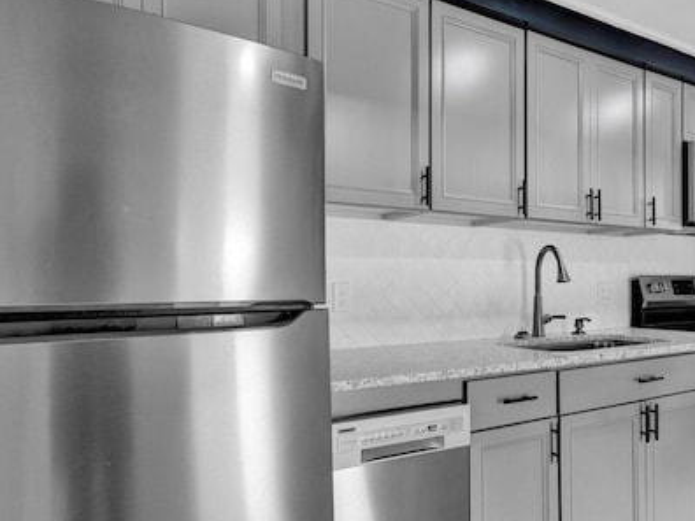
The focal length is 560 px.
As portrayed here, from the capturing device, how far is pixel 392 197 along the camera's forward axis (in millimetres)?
1893

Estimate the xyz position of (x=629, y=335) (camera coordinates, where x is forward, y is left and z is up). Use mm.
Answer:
(2590, -1375, -368)

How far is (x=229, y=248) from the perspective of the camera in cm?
111

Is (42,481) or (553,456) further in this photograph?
(553,456)

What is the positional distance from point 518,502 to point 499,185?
1.15m

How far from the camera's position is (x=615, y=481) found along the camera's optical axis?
6.41 ft

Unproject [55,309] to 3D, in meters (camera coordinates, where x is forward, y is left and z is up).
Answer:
(0.97, 0.48, -0.08)

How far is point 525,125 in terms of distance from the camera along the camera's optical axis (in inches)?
87.4

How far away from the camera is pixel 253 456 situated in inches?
43.6

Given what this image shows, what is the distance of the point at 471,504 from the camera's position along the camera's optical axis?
1630 mm

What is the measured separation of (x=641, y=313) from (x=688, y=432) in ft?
2.77

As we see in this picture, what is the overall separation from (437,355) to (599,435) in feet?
2.18

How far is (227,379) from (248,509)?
0.26 m

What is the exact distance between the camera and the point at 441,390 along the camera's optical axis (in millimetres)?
1616

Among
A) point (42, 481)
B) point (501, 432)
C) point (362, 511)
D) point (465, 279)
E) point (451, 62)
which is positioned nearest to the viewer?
point (42, 481)

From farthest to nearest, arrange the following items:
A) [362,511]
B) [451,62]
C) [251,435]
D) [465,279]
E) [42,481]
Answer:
[465,279] → [451,62] → [362,511] → [251,435] → [42,481]

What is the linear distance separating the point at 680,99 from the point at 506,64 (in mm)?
1222

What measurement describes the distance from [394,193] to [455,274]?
647mm

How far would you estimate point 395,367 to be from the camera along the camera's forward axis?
5.43ft

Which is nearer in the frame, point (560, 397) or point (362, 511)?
point (362, 511)

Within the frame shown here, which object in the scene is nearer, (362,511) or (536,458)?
(362,511)

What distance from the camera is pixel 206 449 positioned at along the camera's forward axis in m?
1.06

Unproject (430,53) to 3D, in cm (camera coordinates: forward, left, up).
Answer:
(199, -30, 74)
